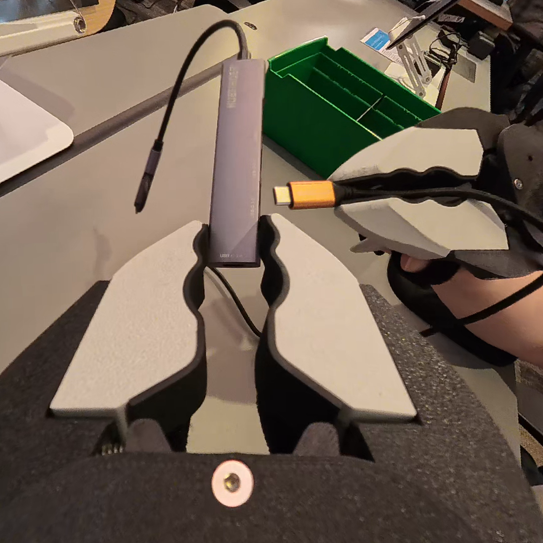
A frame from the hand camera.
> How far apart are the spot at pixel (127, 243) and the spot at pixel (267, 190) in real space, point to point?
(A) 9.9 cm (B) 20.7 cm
B
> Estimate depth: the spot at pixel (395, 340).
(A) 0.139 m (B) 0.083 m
B
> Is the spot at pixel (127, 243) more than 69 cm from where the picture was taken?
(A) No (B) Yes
A
